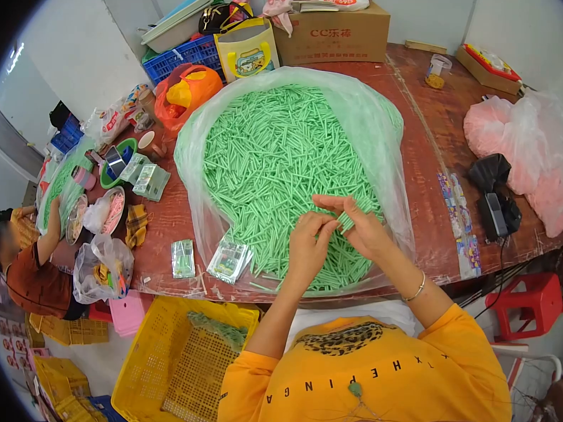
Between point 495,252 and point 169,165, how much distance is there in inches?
44.93

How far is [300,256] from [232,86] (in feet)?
1.49

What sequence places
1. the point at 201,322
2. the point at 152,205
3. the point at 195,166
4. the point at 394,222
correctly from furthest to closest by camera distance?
the point at 201,322 → the point at 152,205 → the point at 195,166 → the point at 394,222

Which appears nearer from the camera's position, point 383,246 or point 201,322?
point 383,246

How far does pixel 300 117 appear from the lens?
21.42 inches

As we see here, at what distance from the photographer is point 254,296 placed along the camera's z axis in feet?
1.59

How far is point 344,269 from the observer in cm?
45.0

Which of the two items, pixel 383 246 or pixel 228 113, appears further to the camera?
pixel 228 113

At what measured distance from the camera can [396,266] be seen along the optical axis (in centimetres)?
32.8

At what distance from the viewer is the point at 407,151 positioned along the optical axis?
57.6 centimetres

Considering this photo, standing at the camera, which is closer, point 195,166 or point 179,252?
point 195,166

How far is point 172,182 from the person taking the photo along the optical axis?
2.243 feet

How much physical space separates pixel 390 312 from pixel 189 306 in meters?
0.79

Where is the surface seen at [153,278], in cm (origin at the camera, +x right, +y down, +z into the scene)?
(-39.3, 19.5, 55.7)

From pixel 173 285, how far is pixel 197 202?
25.2 cm

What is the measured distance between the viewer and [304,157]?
1.606ft

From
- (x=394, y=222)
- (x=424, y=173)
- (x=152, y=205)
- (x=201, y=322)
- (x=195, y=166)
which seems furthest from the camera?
(x=201, y=322)

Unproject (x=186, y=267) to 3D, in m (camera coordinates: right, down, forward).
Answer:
(-0.257, 0.146, 0.533)

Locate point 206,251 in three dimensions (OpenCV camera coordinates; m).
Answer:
(-0.192, 0.100, 0.529)

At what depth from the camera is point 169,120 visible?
2.273ft

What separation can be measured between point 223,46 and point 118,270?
0.78m

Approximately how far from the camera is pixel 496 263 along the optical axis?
0.40 meters

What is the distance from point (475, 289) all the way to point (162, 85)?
1890 millimetres
